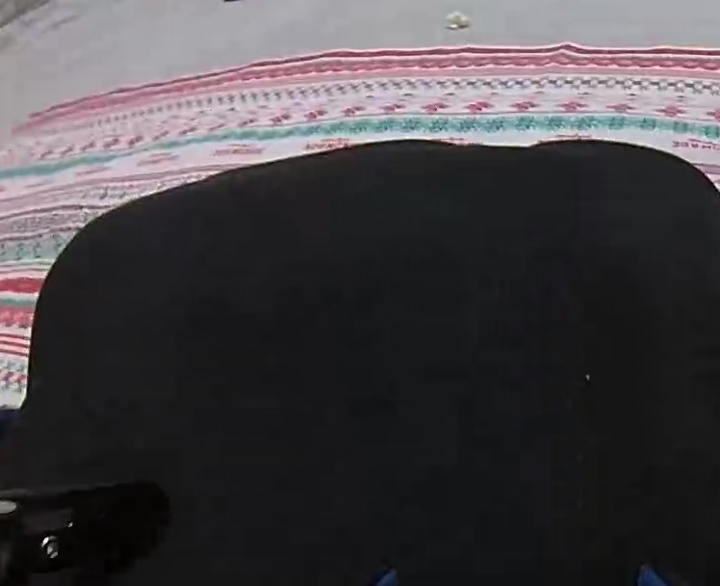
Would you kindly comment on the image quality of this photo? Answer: The image is somewhat soft and grainy, with little detail visible in the dark areas.
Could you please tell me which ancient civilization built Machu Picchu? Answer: The Inca civilization
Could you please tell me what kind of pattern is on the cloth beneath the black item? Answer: Pink, red and green decorative stripes
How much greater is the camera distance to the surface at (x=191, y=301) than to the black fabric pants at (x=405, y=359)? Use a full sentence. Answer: Relative to the camera, the surface at (x=191, y=301) is deeper than the black fabric pants at (x=405, y=359) by 3.2 centimetres.
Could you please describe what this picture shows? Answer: A large piece of black fabric, possibly folded clothing, lies on a pale surface with a colorful patterned band, with part of a dark gripper visible at the lower left.
